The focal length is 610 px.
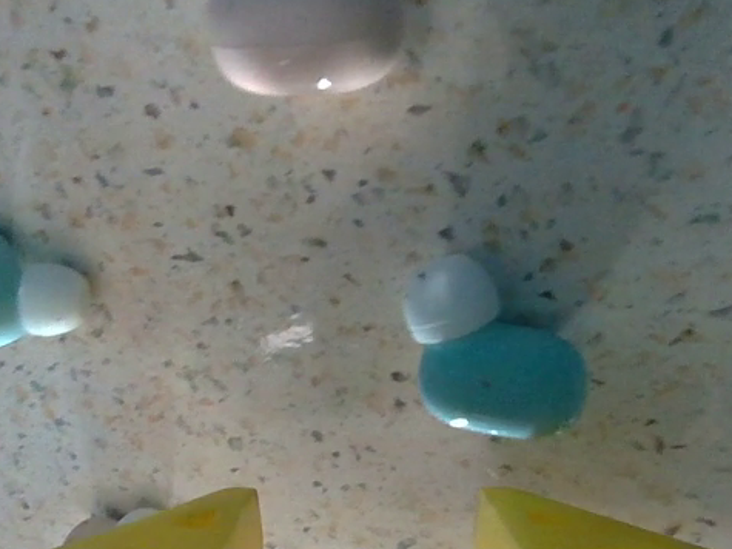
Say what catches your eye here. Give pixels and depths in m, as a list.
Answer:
- teal earbud (503, 378): 0.075 m

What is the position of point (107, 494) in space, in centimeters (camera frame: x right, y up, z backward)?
(-5.8, -4.9, -13.1)

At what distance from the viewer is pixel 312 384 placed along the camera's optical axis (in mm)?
98

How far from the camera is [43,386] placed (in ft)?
0.396

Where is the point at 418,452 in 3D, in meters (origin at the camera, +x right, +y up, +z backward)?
(0.009, -0.029, -0.098)

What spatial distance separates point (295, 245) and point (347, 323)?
0.046 feet

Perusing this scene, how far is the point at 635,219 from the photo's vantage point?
0.234 ft

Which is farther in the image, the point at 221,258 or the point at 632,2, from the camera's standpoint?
the point at 221,258

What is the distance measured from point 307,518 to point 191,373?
3.6cm

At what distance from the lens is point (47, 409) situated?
12.4 centimetres

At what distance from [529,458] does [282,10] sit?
7.1cm

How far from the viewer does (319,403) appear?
10.0 cm

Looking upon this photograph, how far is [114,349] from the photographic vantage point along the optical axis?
0.109 meters

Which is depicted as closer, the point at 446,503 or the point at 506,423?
the point at 506,423

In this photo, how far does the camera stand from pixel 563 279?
0.077 metres

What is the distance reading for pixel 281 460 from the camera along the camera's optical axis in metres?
0.109

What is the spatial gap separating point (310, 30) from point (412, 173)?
0.87 inches
